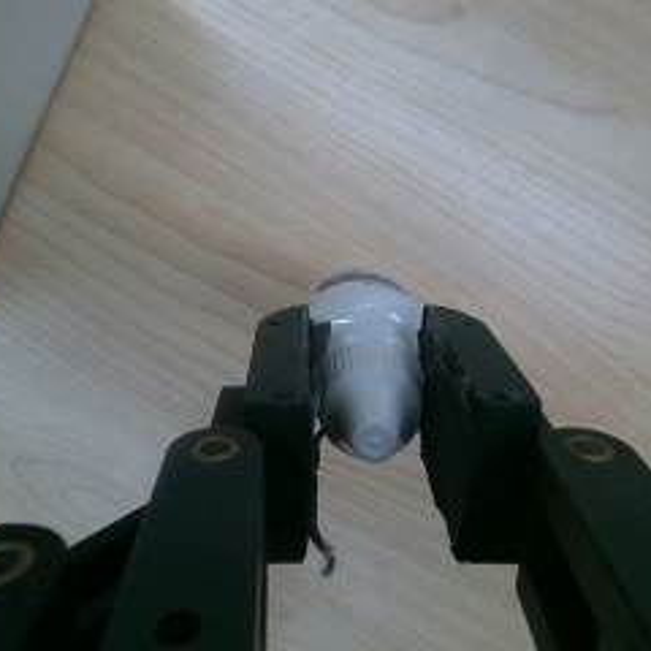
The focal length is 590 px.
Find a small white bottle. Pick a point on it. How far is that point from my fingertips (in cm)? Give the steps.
Where the fingertips would meet: at (365, 359), depth ≈ 11.2 cm
Small white bottle: at (370, 386), depth ≈ 9.1 cm
Forward = object depth - fingertip depth = 9.1 - 11.2 = -2.1 cm
Right of the fingertips ≈ -0.1 cm
Down from the fingertips ≈ 0.3 cm
Distance = sqrt(forward^2 + right^2 + down^2) = sqrt((-2.1)^2 + (-0.1)^2 + 0.3^2) = 2.1 cm
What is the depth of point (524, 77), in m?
0.199
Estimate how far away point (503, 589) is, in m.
0.236
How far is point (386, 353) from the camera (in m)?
0.096
